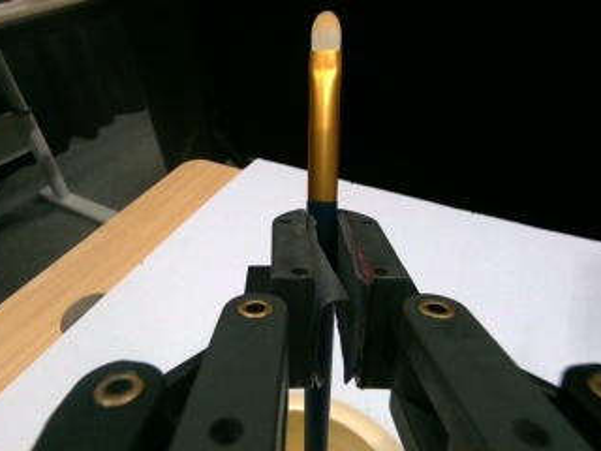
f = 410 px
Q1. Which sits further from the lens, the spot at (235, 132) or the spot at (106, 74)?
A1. the spot at (106, 74)

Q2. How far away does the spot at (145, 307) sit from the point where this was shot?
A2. 31.8 cm

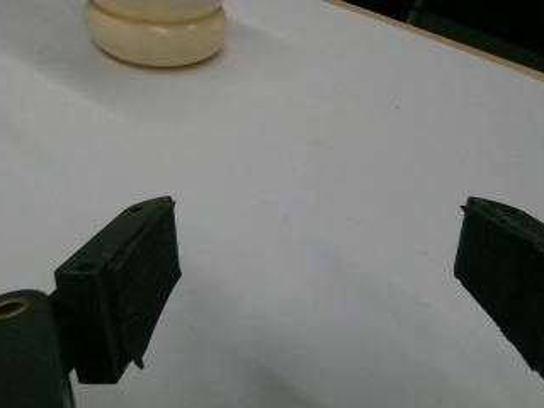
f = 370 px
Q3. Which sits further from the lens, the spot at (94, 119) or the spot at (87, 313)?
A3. the spot at (94, 119)

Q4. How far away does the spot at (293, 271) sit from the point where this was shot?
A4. 16.4 cm

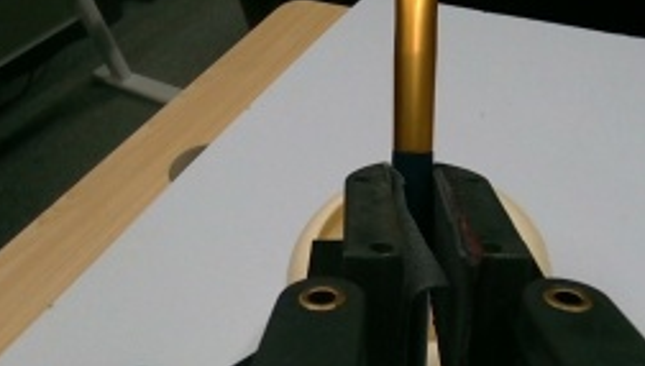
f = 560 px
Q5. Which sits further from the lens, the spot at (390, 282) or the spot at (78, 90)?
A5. the spot at (78, 90)

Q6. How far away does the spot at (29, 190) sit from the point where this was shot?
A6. 155.9 cm

